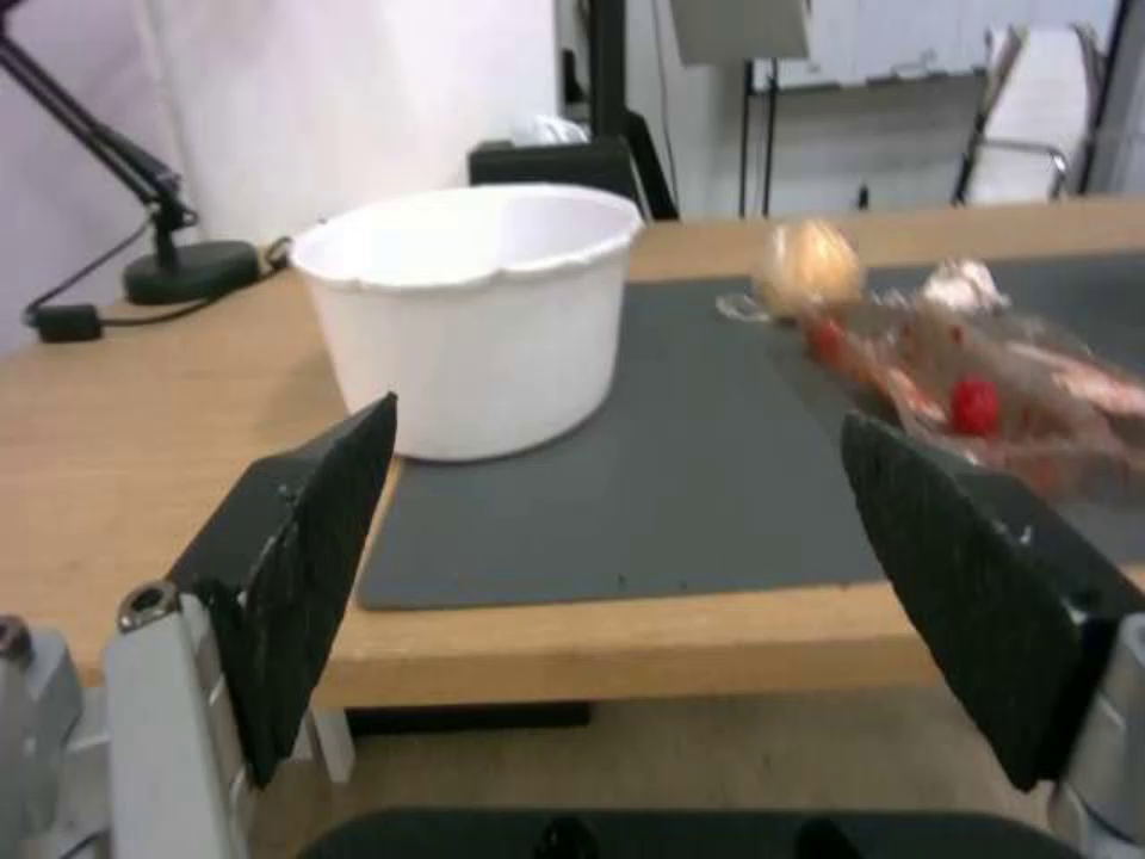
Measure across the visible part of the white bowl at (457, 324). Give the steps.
Real size ≈ 18.1 cm
Edge pixels: (327, 345), (621, 299)
Size in the image = √((621 − 327)² + (345 − 299)²) = 298 px
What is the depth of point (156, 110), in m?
0.755
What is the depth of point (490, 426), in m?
0.358
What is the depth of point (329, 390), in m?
0.463
